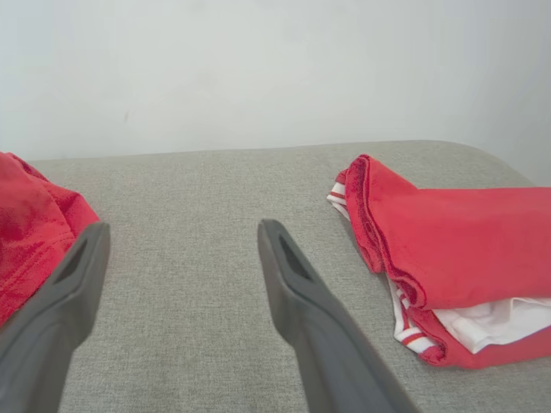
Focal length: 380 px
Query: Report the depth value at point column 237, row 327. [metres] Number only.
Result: 0.231
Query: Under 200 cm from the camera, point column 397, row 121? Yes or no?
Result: yes
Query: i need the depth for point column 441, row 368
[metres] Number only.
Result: 0.227
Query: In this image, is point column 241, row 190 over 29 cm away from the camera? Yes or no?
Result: yes
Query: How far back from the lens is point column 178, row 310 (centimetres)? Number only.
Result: 23.5
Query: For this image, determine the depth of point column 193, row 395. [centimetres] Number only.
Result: 19.4
